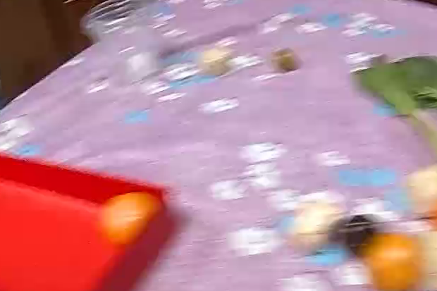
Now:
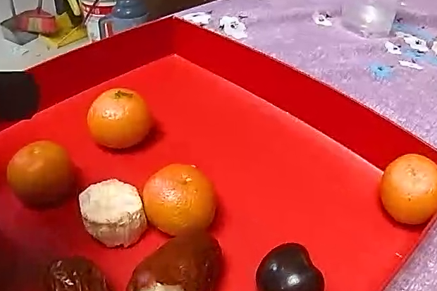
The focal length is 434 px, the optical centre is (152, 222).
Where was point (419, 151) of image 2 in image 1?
[130, 188]
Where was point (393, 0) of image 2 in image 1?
[144, 45]
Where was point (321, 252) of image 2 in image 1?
out of view
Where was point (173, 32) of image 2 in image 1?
out of view
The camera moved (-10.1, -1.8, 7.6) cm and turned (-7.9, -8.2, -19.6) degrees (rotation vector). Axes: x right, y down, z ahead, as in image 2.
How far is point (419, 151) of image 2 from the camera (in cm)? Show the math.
Match in image 1: (130, 188)
Lens distortion: too large to triangulate
Depth by eye ~ 19.6 cm
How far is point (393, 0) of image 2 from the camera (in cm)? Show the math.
Match in image 1: (144, 45)
Lens distortion: too large to triangulate
Depth by eye ~ 31.9 cm
